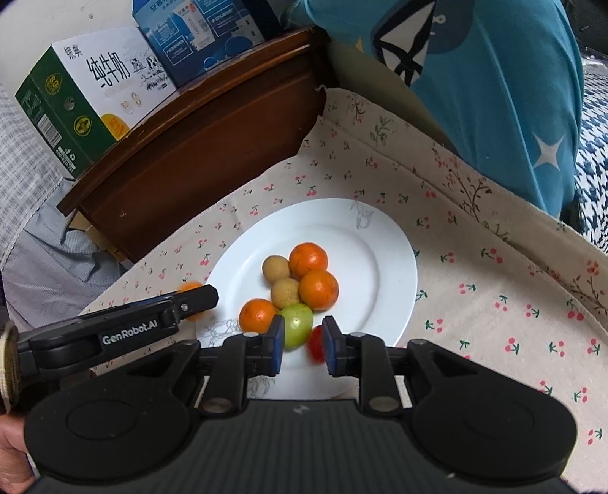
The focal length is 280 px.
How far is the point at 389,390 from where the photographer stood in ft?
0.205

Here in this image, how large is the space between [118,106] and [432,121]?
1.376ft

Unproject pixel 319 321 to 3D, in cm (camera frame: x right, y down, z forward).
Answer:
(1.4, 5.1, 21.7)

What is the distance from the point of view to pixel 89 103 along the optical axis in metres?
0.260

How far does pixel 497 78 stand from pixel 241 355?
16.2cm

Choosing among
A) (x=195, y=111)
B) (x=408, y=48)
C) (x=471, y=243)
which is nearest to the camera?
(x=408, y=48)

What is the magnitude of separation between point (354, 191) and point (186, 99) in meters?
0.241

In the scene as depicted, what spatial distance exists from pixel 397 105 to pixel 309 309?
18.8 centimetres

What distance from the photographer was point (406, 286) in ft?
0.637

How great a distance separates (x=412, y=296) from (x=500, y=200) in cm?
9.0

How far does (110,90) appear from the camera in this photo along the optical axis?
30.2 cm

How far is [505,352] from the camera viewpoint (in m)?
0.142

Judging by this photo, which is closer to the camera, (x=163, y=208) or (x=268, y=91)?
(x=268, y=91)

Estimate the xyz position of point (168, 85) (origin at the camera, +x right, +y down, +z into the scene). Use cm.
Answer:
(-28.9, -37.2, 49.1)

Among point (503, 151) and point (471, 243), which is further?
point (471, 243)

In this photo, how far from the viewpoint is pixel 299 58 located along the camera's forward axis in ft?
1.003

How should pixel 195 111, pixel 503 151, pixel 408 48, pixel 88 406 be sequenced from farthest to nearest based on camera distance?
pixel 195 111, pixel 408 48, pixel 503 151, pixel 88 406

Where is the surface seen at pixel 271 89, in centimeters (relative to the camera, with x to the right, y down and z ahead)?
(-3.9, -22.0, 32.9)

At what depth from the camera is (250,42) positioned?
415 mm

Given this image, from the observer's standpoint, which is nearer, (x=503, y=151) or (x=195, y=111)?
(x=503, y=151)

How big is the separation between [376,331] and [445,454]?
0.152 metres

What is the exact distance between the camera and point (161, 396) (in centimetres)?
5.5

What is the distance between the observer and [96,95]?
0.272 meters
